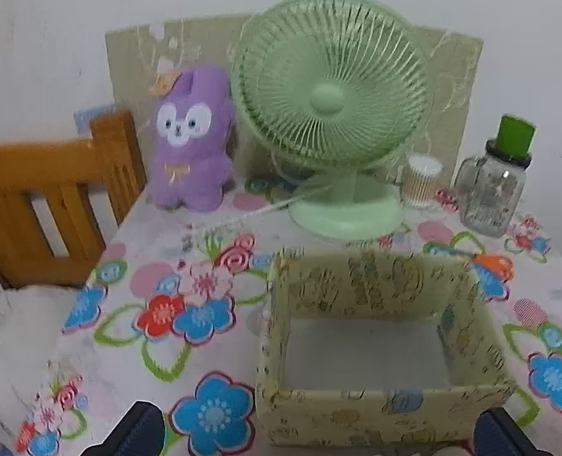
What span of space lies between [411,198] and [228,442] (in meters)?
0.462

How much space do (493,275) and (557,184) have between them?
0.342 meters

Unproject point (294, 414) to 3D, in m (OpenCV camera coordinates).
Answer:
(0.008, 0.129, 0.240)

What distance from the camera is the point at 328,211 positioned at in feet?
1.786

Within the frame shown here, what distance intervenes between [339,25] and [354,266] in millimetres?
237

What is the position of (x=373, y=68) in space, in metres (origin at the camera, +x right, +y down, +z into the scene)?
(0.085, -0.157, 0.337)

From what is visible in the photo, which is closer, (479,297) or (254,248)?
(479,297)

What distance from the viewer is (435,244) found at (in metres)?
0.514

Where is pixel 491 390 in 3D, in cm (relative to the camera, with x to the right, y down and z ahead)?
(15.1, 11.2, 22.3)

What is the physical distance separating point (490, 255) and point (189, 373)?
43.7 centimetres

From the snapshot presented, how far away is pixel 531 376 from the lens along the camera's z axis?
32.7 cm

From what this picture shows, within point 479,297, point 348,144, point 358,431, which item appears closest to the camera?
point 358,431

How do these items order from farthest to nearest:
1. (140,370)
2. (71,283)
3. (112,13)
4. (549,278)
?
1. (71,283)
2. (112,13)
3. (549,278)
4. (140,370)

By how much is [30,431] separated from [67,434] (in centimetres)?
5.1

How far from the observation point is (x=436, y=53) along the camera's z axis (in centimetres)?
51.8

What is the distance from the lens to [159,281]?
0.468 metres

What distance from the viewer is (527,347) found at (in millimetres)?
359

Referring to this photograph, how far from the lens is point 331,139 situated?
0.401 metres

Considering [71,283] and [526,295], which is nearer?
[526,295]

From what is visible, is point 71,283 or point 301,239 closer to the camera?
point 301,239

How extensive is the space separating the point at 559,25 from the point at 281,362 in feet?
2.185

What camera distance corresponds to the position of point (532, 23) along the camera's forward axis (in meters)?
0.450

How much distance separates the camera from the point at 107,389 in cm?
33.9
